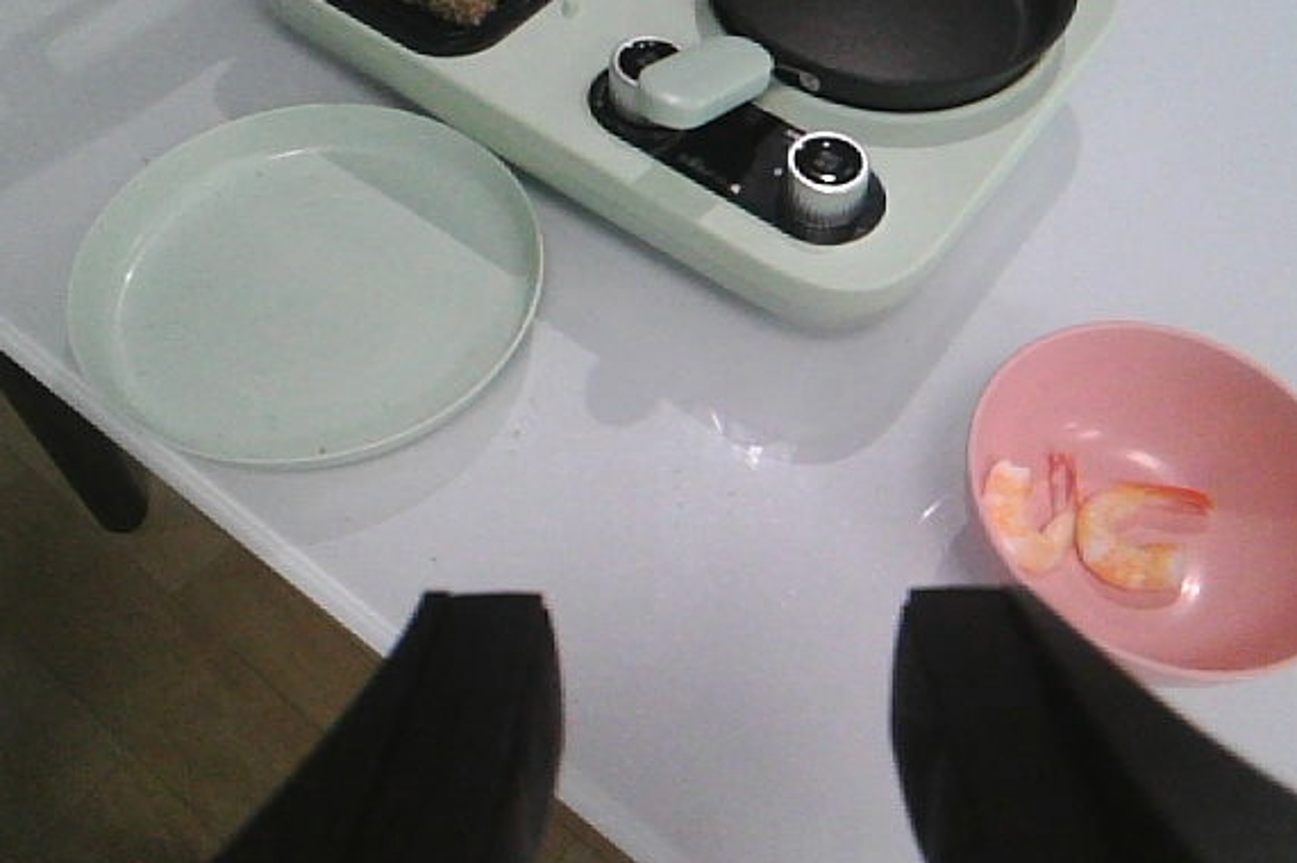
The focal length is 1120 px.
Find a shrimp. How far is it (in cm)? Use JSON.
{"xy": [1030, 546], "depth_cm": 40.7}
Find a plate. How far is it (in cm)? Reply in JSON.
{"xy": [312, 282], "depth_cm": 46.8}
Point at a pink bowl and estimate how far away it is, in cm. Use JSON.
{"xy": [1145, 403], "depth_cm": 42.4}
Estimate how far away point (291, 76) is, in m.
0.541
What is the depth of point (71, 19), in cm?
55.4
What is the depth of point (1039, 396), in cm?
41.5
